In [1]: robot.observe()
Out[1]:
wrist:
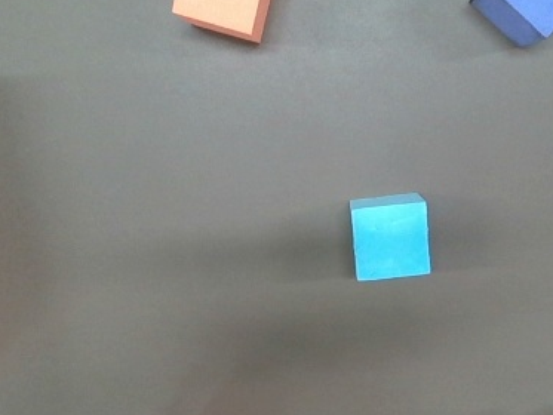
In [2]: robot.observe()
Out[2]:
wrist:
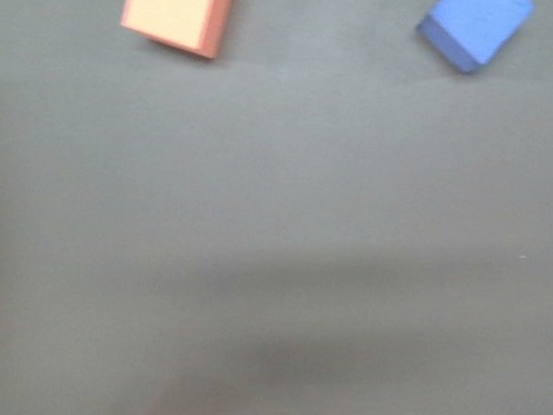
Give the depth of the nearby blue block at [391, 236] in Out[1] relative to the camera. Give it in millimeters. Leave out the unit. 454
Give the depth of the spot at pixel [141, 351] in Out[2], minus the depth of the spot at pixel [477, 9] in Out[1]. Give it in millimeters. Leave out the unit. 78
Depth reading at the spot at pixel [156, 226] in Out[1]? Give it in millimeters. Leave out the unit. 532
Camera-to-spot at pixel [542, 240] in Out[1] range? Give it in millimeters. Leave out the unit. 507
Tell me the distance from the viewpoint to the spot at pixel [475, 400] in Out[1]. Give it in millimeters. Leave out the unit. 536
